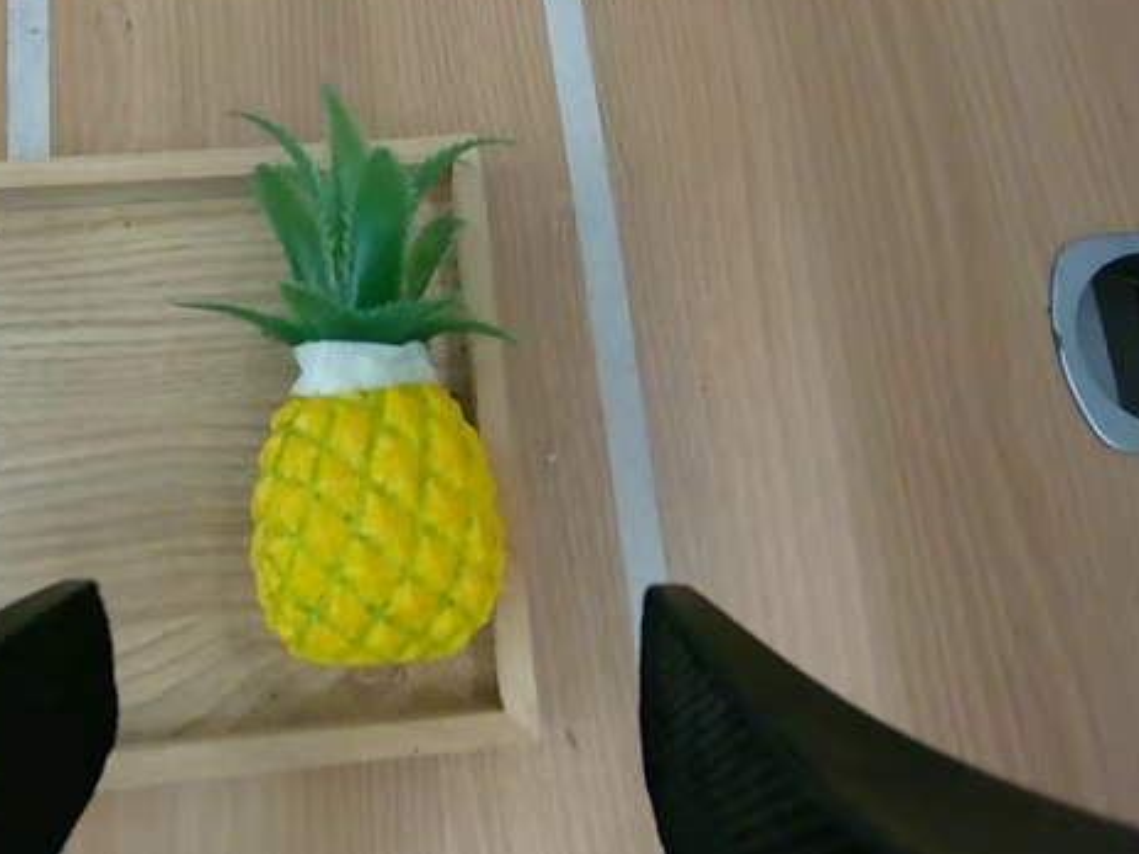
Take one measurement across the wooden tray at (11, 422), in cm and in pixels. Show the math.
True span ≈ 15.8 cm
Opposite edges: (98, 159), (129, 783)
Apparent span = √((129 - 98)² + (783 - 159)²) = 625 px
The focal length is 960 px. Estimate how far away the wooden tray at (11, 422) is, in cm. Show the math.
Depth = focal length × true span / apparent span = 960 × 15.8 / 625 = 24.3 cm
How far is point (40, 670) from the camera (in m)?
0.10
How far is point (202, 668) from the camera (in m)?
0.24
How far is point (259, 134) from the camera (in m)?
0.28
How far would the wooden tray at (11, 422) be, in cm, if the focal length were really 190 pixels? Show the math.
Depth = focal length × true span / apparent span = 190 × 15.8 / 625 = 4.8 cm
